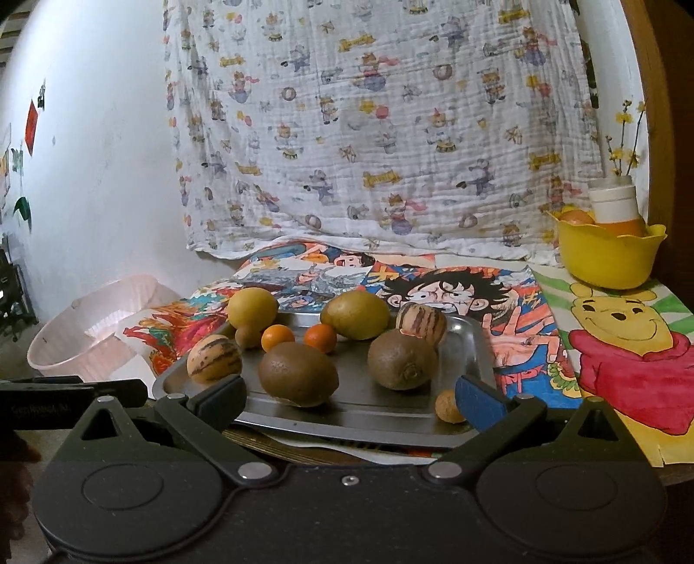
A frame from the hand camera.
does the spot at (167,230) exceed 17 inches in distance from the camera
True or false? True.
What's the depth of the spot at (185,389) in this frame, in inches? Maybe 11.2 inches.
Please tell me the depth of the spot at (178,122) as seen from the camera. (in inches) I'd estimate 27.4 inches.
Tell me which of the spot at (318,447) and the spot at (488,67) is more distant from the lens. The spot at (488,67) sits farther back.
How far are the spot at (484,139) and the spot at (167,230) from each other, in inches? It's about 35.3 inches.
